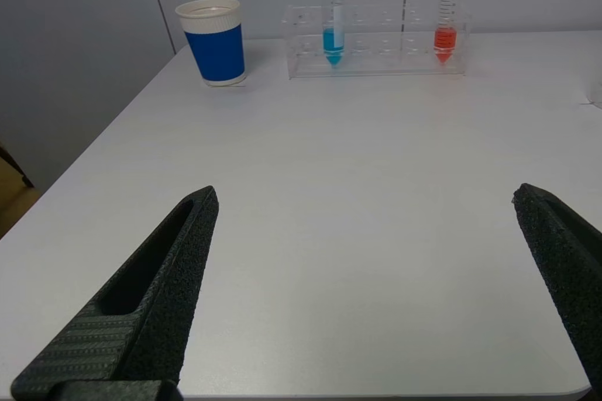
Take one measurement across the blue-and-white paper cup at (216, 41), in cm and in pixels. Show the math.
True size ≈ 6.4 cm
Edge pixels: (189, 44), (242, 40)
Apparent size = sqrt((242 - 189)^2 + (44 - 40)^2) = 53 px
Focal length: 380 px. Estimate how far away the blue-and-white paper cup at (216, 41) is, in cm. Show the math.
Distance = focal length * true size / apparent size = 380 * 6.4 / 53 = 45.9 cm
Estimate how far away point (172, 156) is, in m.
0.382
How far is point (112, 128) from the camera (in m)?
0.429
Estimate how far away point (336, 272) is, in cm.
26.6
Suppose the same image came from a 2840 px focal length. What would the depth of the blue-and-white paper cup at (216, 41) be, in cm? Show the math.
Distance = focal length * true size / apparent size = 2840 * 6.4 / 53 = 342.9 cm
